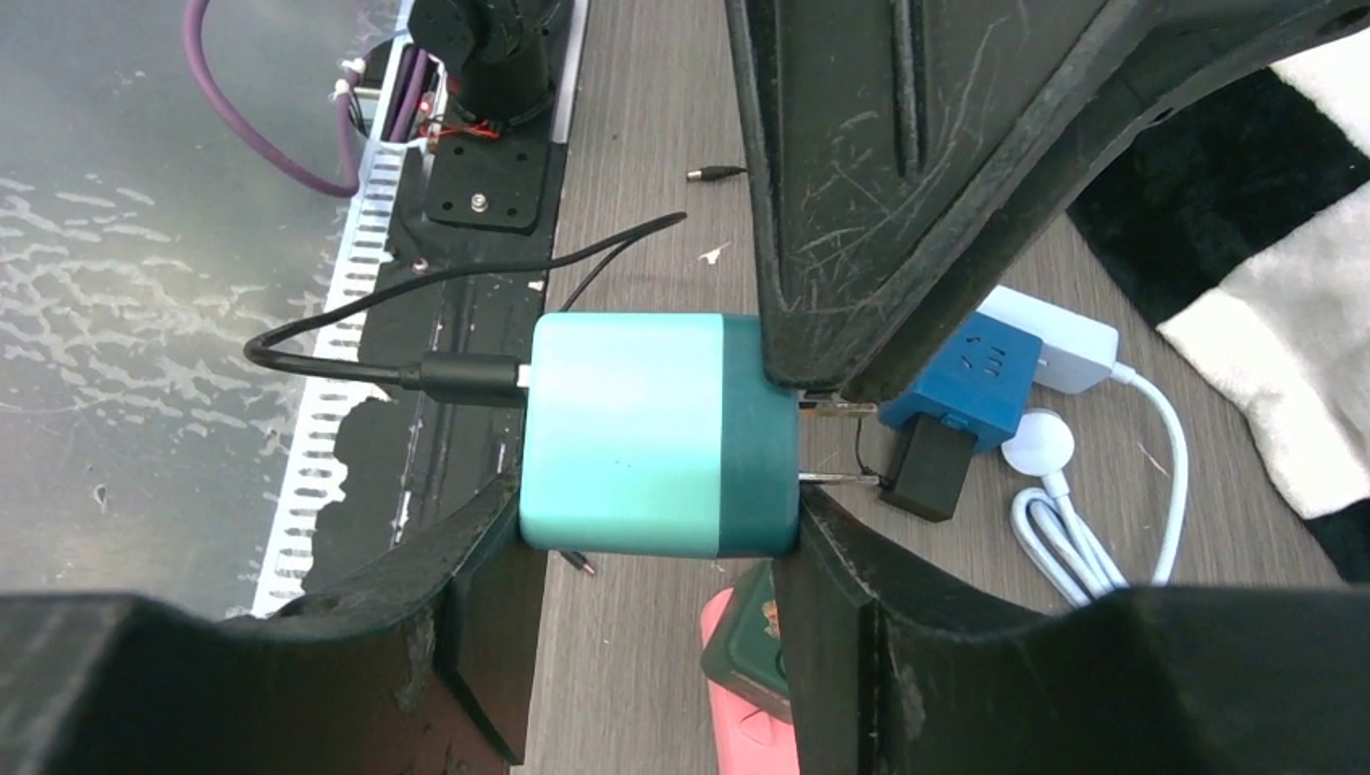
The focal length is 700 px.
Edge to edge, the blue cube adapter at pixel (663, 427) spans 1.7 inches.
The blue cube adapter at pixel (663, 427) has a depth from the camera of 4.4 inches.
